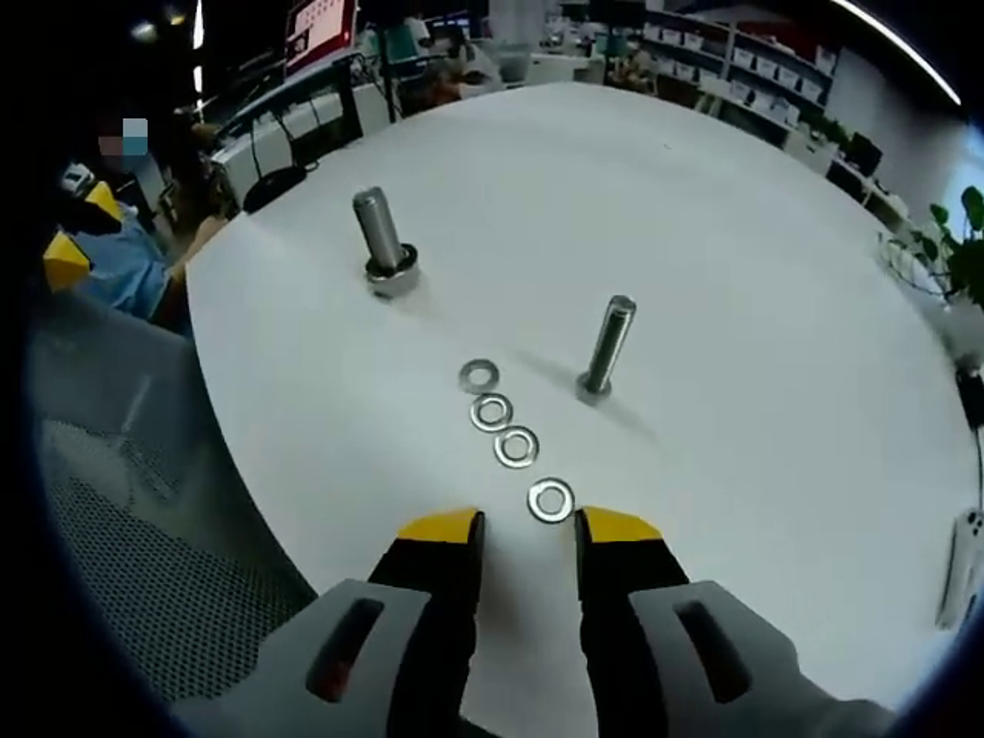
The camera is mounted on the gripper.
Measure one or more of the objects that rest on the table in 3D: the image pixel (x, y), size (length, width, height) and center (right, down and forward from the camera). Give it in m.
silver metal bolt: [594, 385], [0.015, 0.009, 0.060], [0.045, -0.004, 0.125] m

